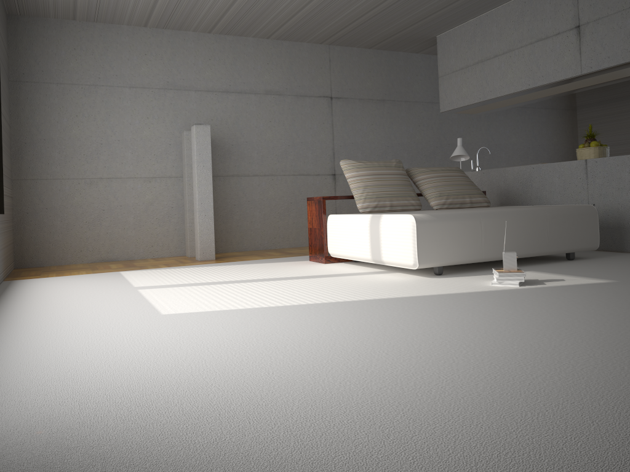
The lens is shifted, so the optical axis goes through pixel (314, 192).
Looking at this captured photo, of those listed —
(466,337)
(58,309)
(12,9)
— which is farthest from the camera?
(12,9)

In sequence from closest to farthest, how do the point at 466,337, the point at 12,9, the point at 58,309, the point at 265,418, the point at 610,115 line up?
the point at 265,418
the point at 466,337
the point at 58,309
the point at 12,9
the point at 610,115

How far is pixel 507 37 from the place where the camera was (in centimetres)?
706

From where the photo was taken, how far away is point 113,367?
2.23 metres

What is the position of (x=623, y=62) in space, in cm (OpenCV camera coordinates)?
(319, -135, 562)

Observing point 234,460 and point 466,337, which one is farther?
point 466,337

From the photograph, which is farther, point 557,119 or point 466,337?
point 557,119

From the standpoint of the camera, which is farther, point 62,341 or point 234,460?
point 62,341

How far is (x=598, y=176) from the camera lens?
19.4 feet

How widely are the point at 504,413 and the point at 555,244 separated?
3.78 meters

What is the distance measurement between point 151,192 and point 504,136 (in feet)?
21.1

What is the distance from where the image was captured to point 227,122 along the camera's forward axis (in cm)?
784

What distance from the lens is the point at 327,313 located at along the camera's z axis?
3.14 meters

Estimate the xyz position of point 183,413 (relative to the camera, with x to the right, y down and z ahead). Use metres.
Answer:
(-0.41, 0.69, 1.69)

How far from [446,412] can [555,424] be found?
297 millimetres

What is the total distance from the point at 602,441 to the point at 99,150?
22.4 feet

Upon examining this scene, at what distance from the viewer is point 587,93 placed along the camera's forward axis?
10.7 metres

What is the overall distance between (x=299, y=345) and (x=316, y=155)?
6092 millimetres

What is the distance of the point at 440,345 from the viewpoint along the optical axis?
2.36 m

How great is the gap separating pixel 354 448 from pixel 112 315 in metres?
2.37

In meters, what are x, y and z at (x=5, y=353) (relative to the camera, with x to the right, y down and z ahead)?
(-1.44, 0.75, 2.52)

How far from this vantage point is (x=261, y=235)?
799 centimetres

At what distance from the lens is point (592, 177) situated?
599cm
